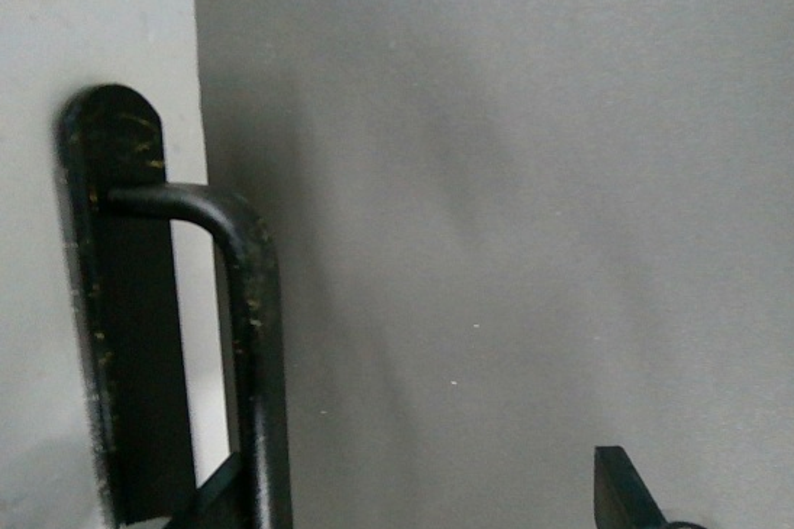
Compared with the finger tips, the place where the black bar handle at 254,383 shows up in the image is higher.
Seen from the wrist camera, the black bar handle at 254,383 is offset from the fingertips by 1.5 in to the left.
